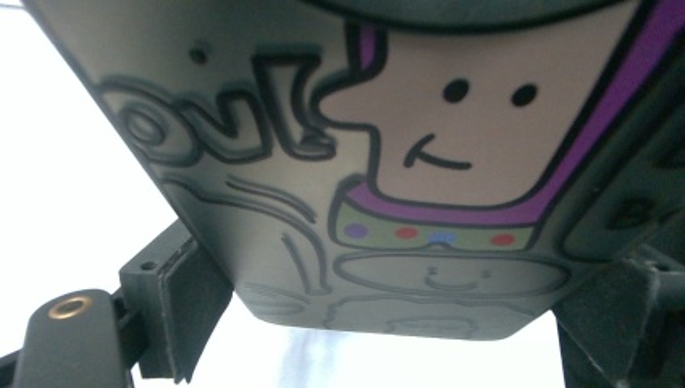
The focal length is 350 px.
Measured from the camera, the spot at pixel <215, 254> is 7.3 cm away.
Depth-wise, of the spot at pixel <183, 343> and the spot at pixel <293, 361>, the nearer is the spot at pixel <183, 343>.
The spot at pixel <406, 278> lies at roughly 7.3 cm from the camera.
